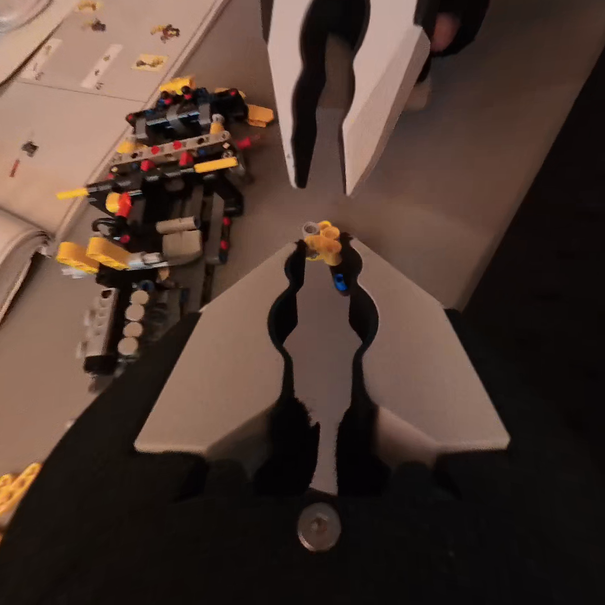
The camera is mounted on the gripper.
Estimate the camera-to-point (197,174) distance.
~19.9 cm
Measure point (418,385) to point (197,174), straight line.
~17.3 cm
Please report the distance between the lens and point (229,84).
~27.2 cm
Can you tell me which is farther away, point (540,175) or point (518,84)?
point (518,84)
